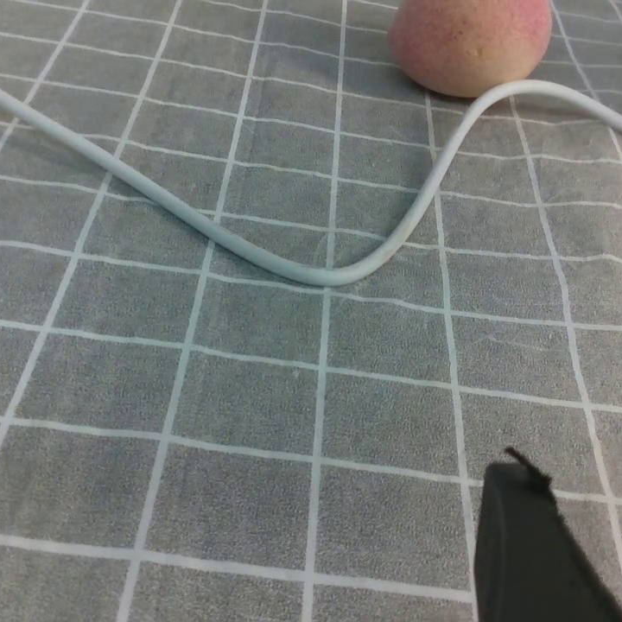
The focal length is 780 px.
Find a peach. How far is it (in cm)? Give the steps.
Pixel: (469, 44)
Endpoints: (391, 48), (545, 48)
Size in the image = 545 − 391 = 154 px
True size ≈ 7.6 cm
Depth = focal length × true size / size in the image = 780 × 7.6 / 154 = 38.5 cm
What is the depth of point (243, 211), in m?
0.30
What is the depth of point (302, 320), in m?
0.27
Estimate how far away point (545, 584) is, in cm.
8.6
